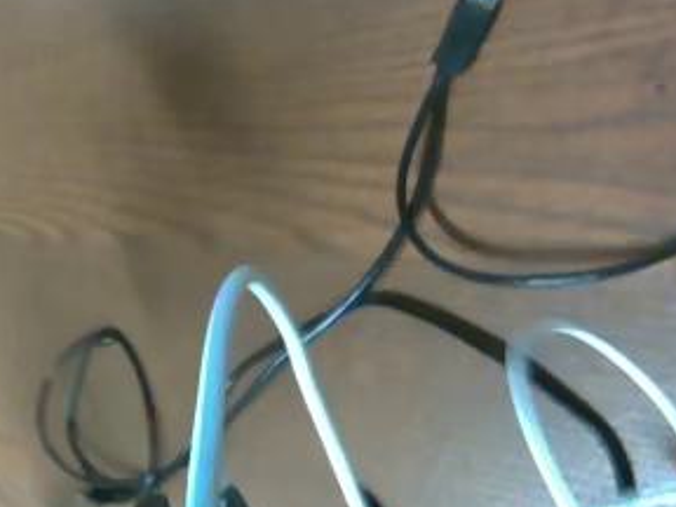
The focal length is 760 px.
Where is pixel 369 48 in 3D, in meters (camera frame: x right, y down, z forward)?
(0.013, -0.096, 0.373)

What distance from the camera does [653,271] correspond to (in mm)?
295

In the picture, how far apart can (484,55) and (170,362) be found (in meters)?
0.27

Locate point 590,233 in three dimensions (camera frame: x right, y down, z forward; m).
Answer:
(0.090, -0.007, 0.309)

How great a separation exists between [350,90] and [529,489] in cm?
19.5

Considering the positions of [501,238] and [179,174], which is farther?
[179,174]

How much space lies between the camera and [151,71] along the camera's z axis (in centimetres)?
48.6

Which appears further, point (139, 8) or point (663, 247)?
point (139, 8)

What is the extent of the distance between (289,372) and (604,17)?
0.22 meters

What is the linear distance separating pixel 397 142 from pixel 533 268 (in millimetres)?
86

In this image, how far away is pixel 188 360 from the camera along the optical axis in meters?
0.47

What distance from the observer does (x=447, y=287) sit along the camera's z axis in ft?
1.14

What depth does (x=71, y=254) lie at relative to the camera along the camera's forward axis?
1.832 feet

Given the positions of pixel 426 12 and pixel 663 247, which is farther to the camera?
pixel 426 12

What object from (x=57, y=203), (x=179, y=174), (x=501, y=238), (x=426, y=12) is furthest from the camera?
(x=57, y=203)

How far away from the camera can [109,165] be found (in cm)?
52.0

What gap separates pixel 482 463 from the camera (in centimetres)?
33.8

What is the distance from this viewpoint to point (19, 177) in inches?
24.15

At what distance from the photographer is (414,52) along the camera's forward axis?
0.36 metres

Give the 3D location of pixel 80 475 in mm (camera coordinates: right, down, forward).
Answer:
(-197, 172, 558)

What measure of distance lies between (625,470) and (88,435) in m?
0.38

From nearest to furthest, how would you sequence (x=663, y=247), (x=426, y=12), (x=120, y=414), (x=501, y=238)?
1. (x=663, y=247)
2. (x=501, y=238)
3. (x=426, y=12)
4. (x=120, y=414)

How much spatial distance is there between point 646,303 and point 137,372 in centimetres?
32.3
